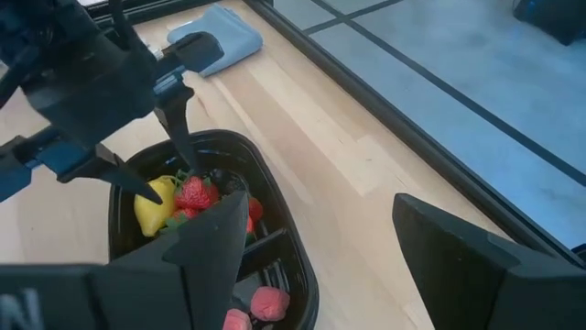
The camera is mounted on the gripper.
In reality, the strawberry at [196, 193] is 30mm wide.
Seen from the camera, the blue cloth at [239, 38] lies at a depth of 496mm.
Based on the photo, the length of the strawberry at [196, 193] is estimated at 44mm.
